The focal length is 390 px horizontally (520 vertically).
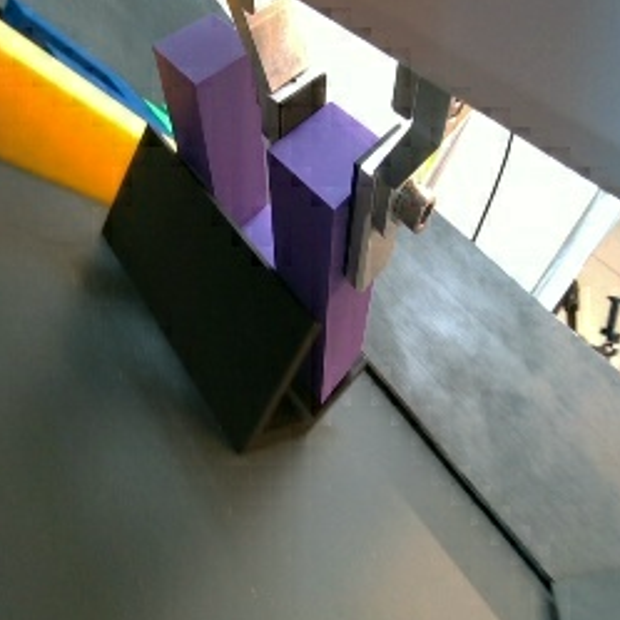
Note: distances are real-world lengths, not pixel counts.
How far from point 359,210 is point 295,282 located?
0.043 metres

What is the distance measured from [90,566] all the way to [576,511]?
365mm

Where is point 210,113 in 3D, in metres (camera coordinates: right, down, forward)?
(-0.040, -0.059, 0.155)

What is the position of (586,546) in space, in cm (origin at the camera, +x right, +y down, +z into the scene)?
(21.8, 14.0, 30.8)

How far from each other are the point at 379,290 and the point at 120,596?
35.6 cm

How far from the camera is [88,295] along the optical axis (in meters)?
0.153

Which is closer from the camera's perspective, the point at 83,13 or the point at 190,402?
the point at 190,402

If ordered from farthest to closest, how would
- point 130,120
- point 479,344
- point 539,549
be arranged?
point 479,344 → point 539,549 → point 130,120

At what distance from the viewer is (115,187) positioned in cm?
22.4

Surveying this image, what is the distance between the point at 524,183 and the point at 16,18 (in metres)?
2.093

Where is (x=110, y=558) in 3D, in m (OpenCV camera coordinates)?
(-0.046, 0.043, 0.088)

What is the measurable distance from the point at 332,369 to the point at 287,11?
4.16 inches

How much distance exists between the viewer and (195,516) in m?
0.114

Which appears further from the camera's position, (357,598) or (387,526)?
(387,526)

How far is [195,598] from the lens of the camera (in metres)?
0.096

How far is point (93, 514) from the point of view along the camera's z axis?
93 millimetres

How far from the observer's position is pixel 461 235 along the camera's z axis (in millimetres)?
467

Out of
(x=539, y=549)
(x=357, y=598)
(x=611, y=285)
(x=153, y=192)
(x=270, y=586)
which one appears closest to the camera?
(x=270, y=586)

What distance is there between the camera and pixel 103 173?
0.215 metres

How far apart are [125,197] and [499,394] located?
0.336 m

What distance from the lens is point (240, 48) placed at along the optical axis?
6.09 inches

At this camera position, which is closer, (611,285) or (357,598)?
(357,598)

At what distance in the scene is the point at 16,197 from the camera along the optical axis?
16.5 centimetres
